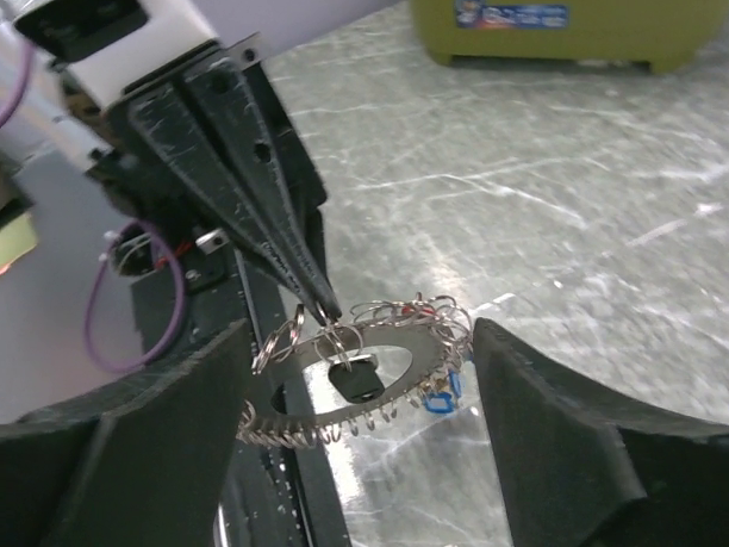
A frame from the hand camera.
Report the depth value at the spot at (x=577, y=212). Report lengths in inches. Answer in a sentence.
In camera coordinates, the spot at (x=577, y=212) has a depth of 18.3 inches.
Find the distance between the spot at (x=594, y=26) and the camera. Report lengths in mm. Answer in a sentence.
The distance between the lens and the spot at (x=594, y=26) is 487 millimetres.
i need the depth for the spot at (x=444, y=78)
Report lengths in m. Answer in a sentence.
Along the camera's viewing axis, the spot at (x=444, y=78) is 0.599 metres out.
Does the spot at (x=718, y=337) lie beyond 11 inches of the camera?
yep
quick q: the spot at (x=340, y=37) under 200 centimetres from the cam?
yep
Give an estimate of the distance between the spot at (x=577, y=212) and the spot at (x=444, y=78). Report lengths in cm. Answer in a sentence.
Measured point to point, the spot at (x=577, y=212) and the spot at (x=444, y=78) are 25.9 centimetres apart.
